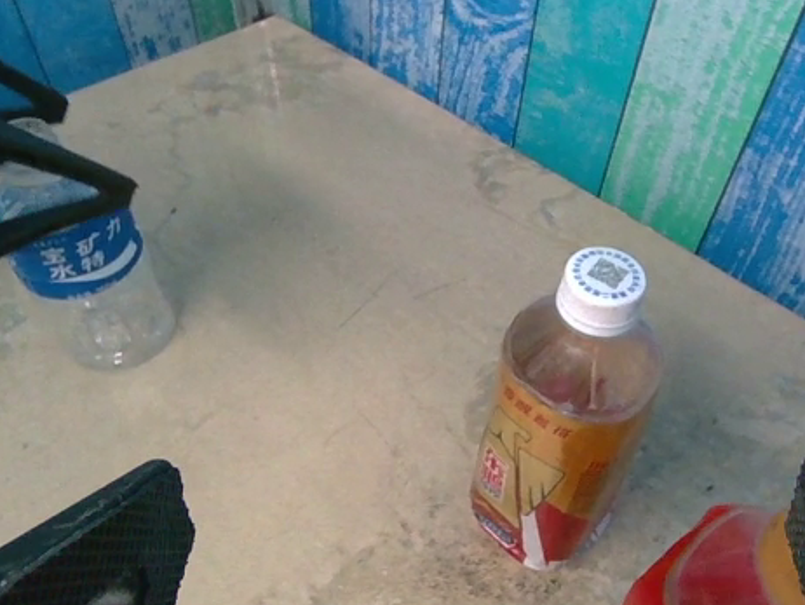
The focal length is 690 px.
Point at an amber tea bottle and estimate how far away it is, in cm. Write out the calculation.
Pixel: (579, 377)
Edge pixels: (498, 384), (641, 430)
Span in the image = √((641 − 498)² + (430 − 384)²) = 150 px
True span ≈ 5.9 cm
Depth = focal length × true span ÷ span in the image = 690 × 5.9 ÷ 150 = 27.1 cm
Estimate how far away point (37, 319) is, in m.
0.436
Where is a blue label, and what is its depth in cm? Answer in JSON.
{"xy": [81, 260], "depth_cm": 34.5}
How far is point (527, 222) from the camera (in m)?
0.531
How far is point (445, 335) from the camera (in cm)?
45.0
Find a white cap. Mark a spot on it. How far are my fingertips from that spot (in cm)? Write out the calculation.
Where the fingertips would meet: pixel (488, 493), depth ≈ 9.6 cm
White cap: pixel (603, 286), depth ≈ 23.8 cm
Ahead = object depth − fingertip depth = 23.8 − 9.6 = 14.2 cm
Right of the fingertips ≈ 4.2 cm
Down from the fingertips ≈ -2.4 cm
Straight-line distance = √(ahead² + right² + down²) = √(14.2² + 4.2² + (-2.4)²) = 15.0 cm
